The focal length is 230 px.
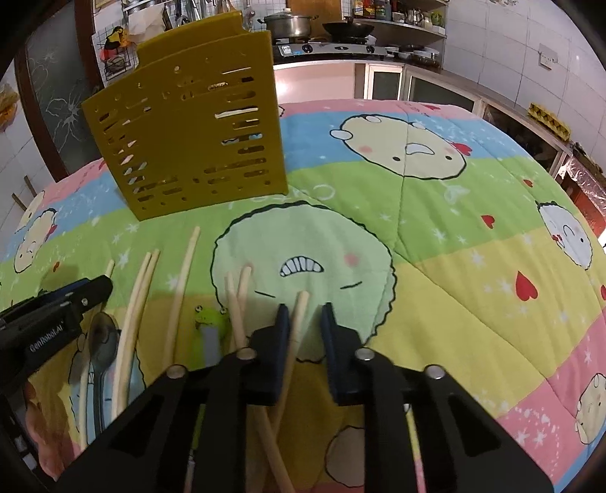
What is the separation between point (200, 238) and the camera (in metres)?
0.159

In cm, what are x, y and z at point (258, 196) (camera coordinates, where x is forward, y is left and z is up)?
(18.7, 3.8, 4.3)

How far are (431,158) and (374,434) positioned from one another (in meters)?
0.243

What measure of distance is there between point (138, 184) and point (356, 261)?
18.5 centimetres

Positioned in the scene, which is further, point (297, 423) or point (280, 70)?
point (280, 70)

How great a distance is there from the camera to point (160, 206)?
0.582ft

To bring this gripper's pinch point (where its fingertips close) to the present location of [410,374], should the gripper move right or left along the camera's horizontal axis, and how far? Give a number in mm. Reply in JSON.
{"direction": "right", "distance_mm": 39}

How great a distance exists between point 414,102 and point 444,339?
393mm

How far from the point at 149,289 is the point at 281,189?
128 mm

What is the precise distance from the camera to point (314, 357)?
0.108 metres

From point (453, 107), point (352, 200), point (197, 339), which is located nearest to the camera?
point (197, 339)

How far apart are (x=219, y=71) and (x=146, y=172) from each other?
9.9 cm

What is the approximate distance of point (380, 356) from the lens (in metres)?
0.078

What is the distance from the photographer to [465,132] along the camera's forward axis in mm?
251

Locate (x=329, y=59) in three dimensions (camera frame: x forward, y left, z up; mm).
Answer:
(841, -120, 903)

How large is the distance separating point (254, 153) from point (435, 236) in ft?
0.472

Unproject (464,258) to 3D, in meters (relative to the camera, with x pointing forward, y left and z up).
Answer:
(0.133, -0.110, -0.007)

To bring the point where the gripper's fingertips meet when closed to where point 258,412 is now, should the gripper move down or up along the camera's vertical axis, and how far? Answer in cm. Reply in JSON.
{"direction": "down", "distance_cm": 3.8}

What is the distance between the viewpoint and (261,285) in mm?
133

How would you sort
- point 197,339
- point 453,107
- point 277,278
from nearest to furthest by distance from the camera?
point 197,339 < point 277,278 < point 453,107

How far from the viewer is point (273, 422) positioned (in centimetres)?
8.6

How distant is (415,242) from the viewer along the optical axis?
14.6cm

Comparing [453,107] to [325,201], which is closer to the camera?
[325,201]

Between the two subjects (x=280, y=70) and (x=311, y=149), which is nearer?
(x=311, y=149)

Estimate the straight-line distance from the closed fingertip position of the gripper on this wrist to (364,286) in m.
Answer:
0.037

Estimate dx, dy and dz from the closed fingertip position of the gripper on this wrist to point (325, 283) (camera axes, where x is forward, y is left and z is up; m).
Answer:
(0.004, -0.011, 0.017)

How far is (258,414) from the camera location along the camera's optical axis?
86 millimetres
